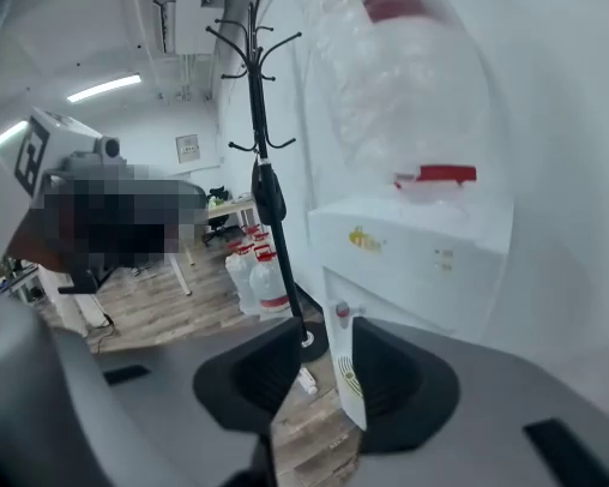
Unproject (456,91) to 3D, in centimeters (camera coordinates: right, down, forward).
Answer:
(18.0, -18.1, 12.9)

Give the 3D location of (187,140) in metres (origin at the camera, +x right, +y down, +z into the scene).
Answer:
(-2.508, -2.079, 3.154)

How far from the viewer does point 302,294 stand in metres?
1.387

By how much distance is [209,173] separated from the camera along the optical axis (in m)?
3.598

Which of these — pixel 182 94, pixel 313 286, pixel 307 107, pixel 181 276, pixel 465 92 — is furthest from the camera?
pixel 182 94

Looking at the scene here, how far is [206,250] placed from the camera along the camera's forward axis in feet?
9.685

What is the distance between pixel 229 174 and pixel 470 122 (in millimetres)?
3396

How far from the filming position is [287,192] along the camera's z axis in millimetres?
1084

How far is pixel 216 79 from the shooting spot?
2336 millimetres

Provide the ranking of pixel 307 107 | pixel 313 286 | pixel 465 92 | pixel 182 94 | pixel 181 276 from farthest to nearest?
1. pixel 182 94
2. pixel 181 276
3. pixel 313 286
4. pixel 307 107
5. pixel 465 92

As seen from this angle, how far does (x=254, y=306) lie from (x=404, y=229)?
4.089ft

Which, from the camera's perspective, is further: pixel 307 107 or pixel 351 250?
pixel 307 107

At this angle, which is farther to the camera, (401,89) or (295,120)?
(295,120)

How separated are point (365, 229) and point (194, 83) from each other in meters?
4.438

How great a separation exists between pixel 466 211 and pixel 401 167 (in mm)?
96

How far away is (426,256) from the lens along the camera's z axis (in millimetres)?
155

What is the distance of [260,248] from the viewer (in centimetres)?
115.3

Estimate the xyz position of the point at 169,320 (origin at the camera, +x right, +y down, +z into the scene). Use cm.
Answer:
(-116.6, 67.8, 134.9)

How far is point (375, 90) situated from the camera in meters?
0.170

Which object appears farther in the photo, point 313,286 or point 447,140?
point 313,286

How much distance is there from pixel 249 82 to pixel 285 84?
0.964 ft

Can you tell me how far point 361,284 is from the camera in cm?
26.3

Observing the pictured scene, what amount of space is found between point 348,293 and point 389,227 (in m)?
0.181
